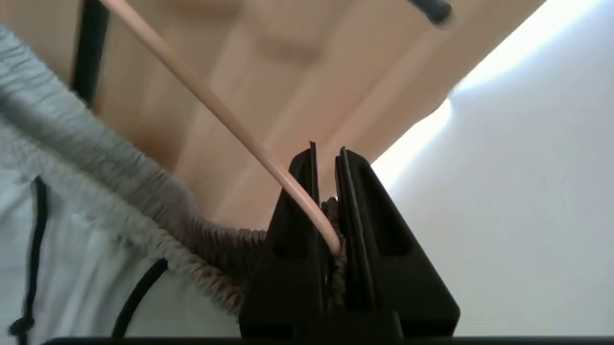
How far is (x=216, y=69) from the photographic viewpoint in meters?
0.566

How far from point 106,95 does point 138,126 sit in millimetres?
91

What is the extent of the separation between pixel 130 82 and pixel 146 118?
0.089m

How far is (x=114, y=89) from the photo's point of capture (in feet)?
1.701

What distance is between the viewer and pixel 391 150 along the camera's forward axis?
2.957ft

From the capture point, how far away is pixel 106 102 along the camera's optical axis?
535 mm

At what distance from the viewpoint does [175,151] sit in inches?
27.17

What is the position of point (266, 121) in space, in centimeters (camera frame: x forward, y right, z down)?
(71.2, -8.6, -11.6)

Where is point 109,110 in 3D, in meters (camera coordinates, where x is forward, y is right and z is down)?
(0.550, -0.345, -0.109)

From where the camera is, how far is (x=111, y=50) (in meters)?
0.462

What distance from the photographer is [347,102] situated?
724 millimetres

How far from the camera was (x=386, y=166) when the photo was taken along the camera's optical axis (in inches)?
36.00

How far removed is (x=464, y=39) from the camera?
2.110 ft

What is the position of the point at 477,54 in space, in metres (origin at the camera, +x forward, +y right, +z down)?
(0.686, 0.385, -0.262)
